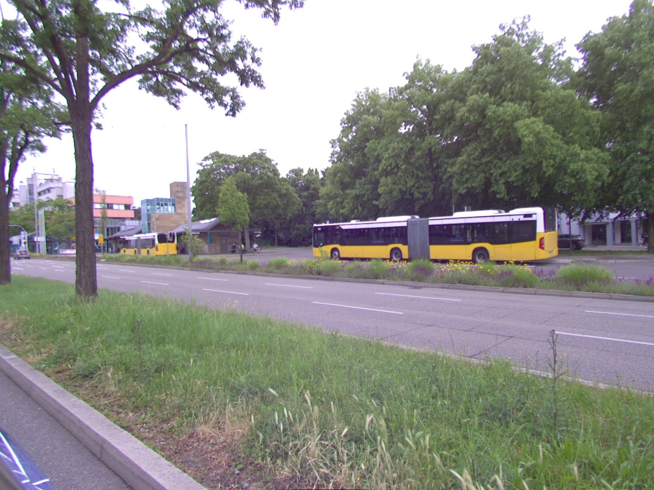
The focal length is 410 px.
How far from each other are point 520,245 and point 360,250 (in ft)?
37.4

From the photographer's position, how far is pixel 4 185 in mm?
15215

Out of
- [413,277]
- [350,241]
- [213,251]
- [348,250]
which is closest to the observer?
[413,277]

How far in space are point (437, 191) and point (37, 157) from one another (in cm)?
2493

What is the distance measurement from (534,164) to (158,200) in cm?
5846

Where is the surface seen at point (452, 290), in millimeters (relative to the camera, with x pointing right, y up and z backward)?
(4395, -1563, -14245)

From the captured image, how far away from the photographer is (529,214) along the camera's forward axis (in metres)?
21.3

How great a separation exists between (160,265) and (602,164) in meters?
31.0

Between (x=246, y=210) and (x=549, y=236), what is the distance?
18.1 m

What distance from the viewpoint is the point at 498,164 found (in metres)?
24.7

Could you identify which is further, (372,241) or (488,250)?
(372,241)

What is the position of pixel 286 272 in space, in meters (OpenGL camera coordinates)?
(-2.13, -1.42, -21.52)

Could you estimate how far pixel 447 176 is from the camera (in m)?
28.9

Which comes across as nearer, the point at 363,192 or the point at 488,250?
the point at 488,250

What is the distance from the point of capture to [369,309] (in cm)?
967

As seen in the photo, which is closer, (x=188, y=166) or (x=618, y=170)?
(x=618, y=170)

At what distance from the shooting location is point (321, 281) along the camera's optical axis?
19242mm

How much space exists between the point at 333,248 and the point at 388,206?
254 inches

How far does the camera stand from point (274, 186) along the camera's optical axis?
47.5 metres

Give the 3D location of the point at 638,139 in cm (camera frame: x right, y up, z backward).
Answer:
(1858, 615, -2415)

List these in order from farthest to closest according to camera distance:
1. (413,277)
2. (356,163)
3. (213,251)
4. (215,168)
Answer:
(213,251) → (215,168) → (356,163) → (413,277)

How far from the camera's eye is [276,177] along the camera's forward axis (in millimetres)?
48136

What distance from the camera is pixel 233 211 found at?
1016 inches
